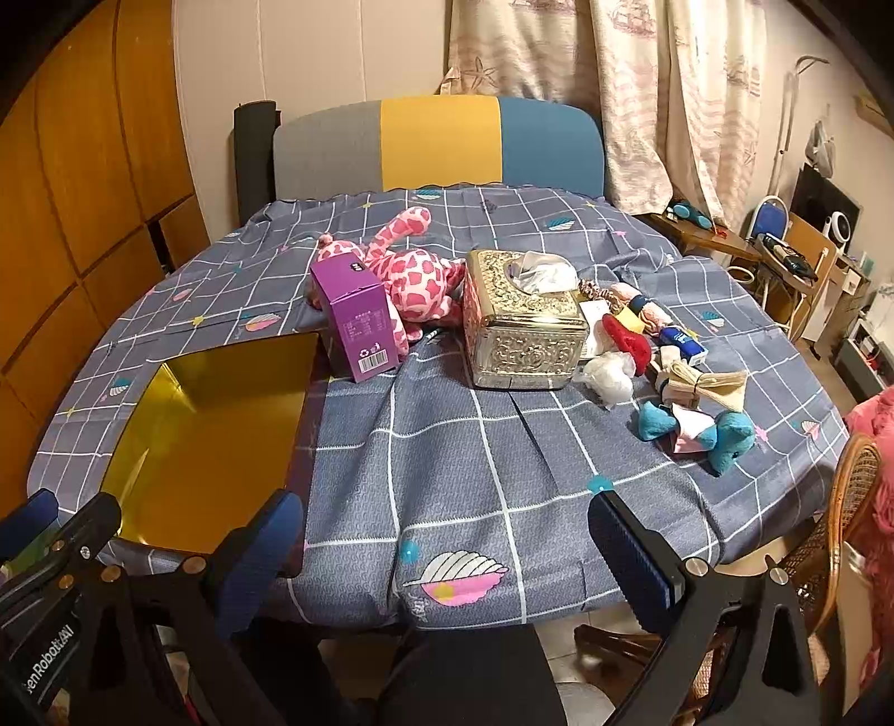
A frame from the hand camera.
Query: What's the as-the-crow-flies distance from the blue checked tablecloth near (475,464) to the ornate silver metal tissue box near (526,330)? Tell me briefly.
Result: Roughly 13.9 cm in a straight line.
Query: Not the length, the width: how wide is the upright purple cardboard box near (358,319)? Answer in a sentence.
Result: That'd be about 6.5 cm.
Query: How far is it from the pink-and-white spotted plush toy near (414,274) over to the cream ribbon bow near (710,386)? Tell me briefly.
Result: Around 36.6 cm, point to point.
